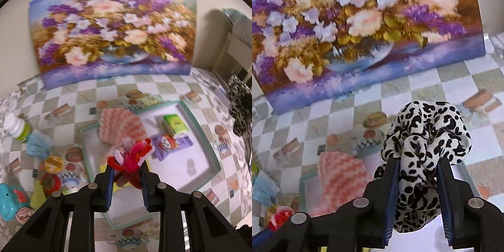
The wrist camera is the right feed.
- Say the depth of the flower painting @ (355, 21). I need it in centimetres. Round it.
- 39 centimetres
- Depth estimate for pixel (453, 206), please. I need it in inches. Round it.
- 3 inches
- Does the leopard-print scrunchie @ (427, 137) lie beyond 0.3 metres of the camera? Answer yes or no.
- no
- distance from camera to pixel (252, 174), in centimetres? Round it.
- 44 centimetres
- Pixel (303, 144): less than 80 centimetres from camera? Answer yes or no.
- yes
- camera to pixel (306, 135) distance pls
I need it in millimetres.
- 484 millimetres
